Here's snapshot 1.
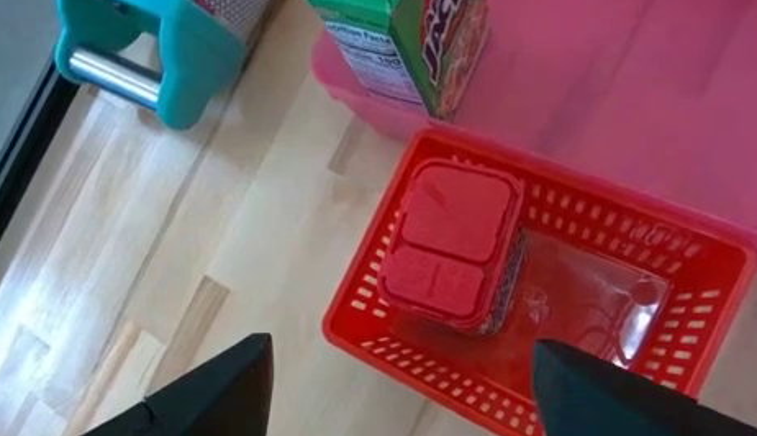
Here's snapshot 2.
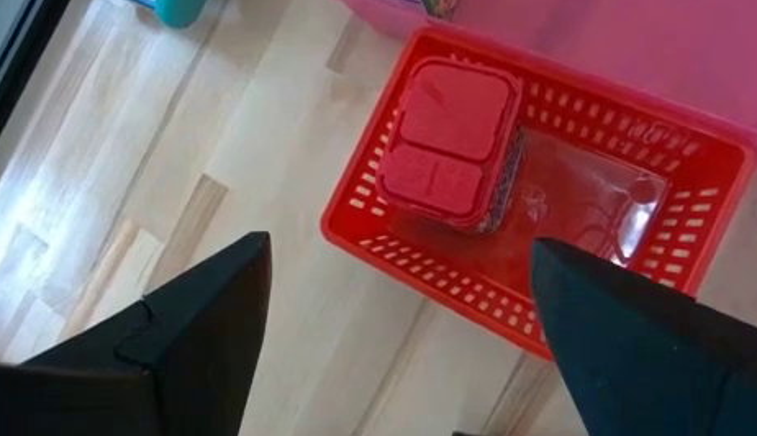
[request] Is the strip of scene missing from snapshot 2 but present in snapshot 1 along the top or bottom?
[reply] Top.
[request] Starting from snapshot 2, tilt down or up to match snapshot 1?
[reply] Up.
